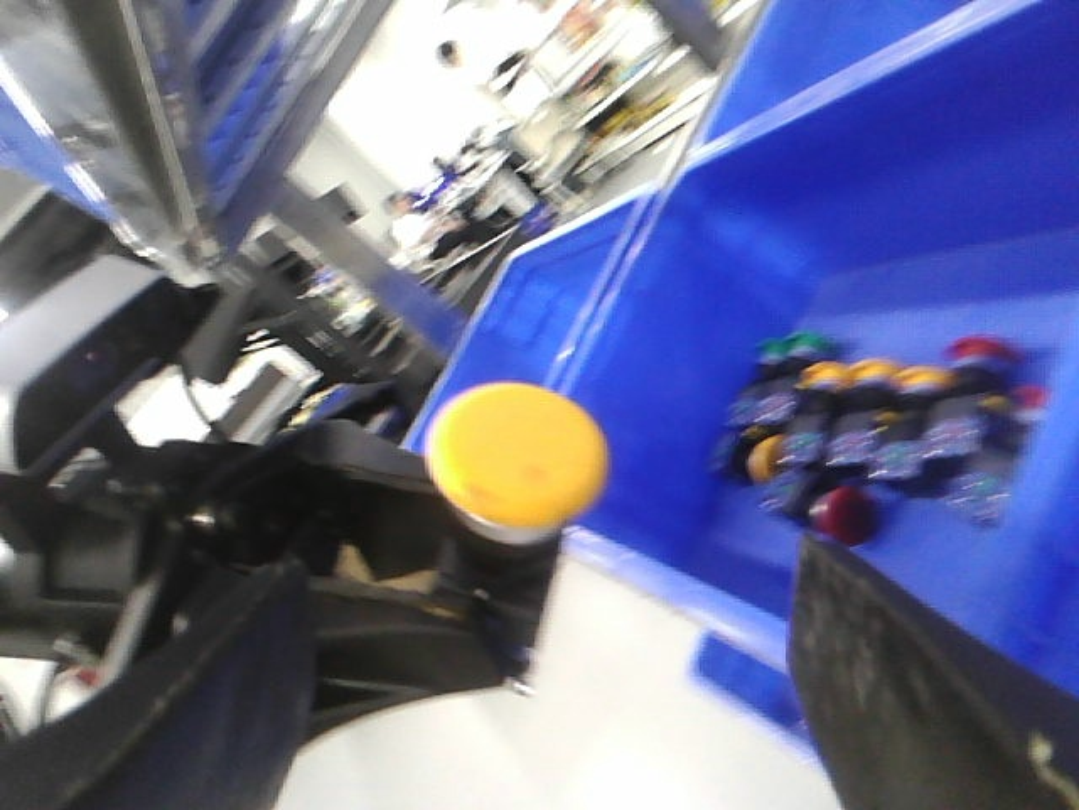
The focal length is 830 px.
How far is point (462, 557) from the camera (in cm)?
20.1
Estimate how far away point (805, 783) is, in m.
0.471
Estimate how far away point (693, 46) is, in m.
1.270
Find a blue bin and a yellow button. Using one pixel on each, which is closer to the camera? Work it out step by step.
Blue bin: at (894, 215), depth ≈ 58.6 cm
Yellow button: at (515, 451), depth ≈ 17.6 cm
Comparison: 17.6 < 58.6
Closer: yellow button
